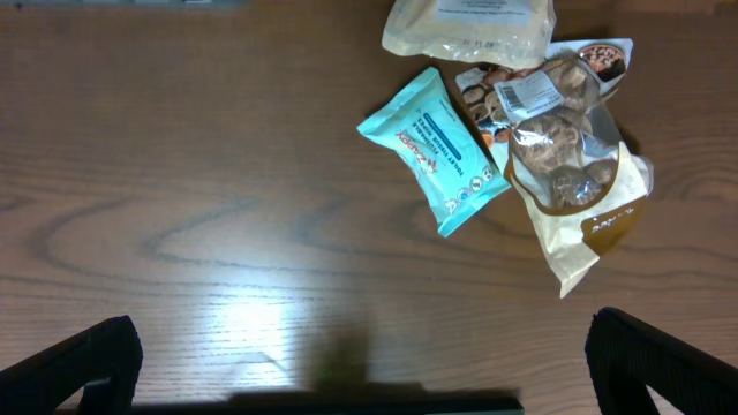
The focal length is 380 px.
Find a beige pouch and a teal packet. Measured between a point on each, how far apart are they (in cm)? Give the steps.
Beige pouch: pixel (469, 30), depth ≈ 30.3 cm
Teal packet: pixel (416, 126), depth ≈ 31.3 cm
Offset across the image ≈ 8.7 cm
Depth offset = 31.3 − 30.3 = 1.0 cm
Total distance = √(offset across the image² + depth offset²) = √(8.7² + 1.0²) = 8.8 cm
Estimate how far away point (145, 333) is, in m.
0.351
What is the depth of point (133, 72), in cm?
32.2
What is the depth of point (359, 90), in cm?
33.9
